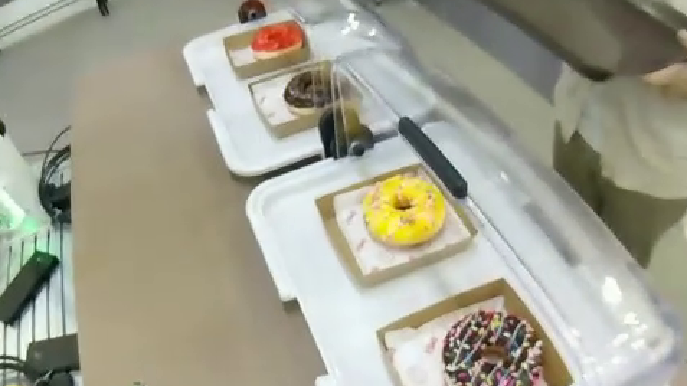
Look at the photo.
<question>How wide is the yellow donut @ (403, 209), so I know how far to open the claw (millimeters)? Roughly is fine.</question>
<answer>Something like 91 mm.</answer>
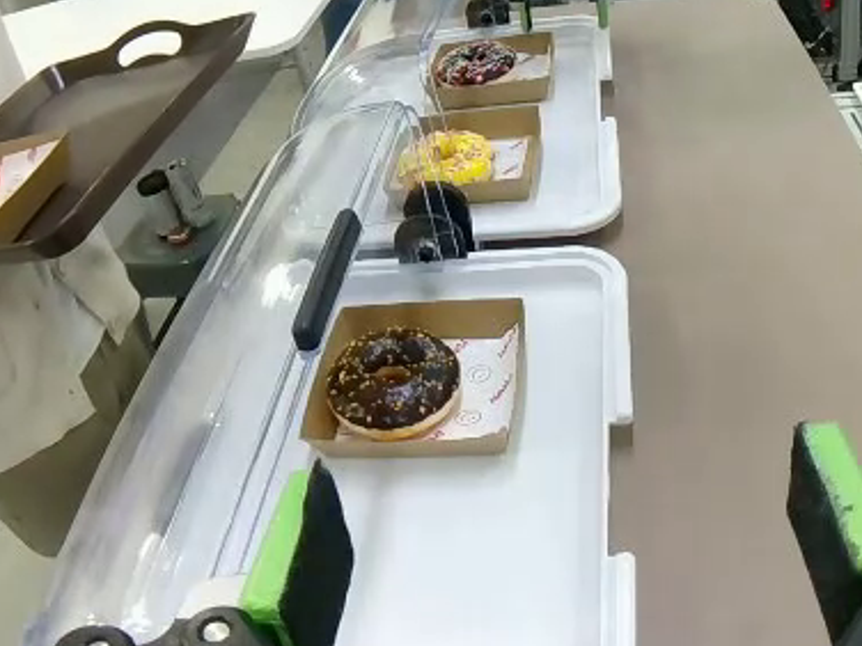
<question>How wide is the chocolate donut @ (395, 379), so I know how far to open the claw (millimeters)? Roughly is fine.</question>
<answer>Something like 92 mm.</answer>
